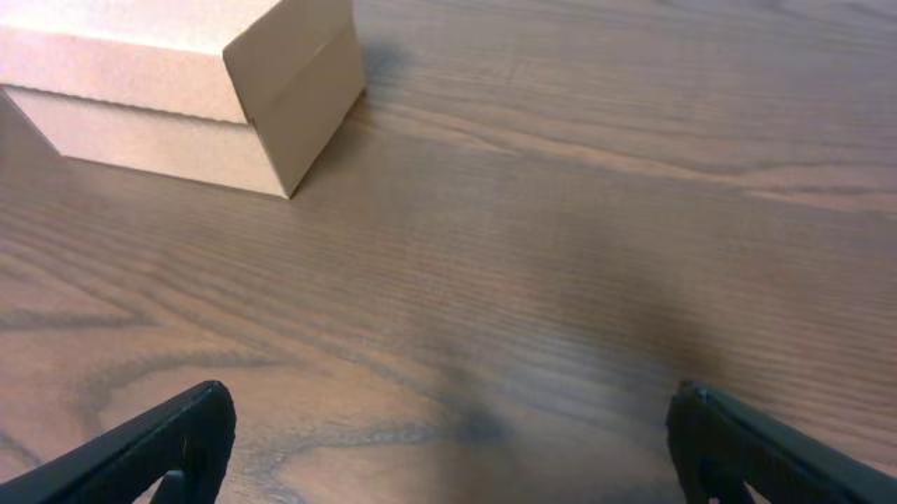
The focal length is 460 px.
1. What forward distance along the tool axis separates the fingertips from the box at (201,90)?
17.1 centimetres
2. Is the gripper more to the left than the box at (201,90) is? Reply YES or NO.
NO
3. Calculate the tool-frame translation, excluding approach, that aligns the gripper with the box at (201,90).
left: 12.5 centimetres and up: 5.0 centimetres
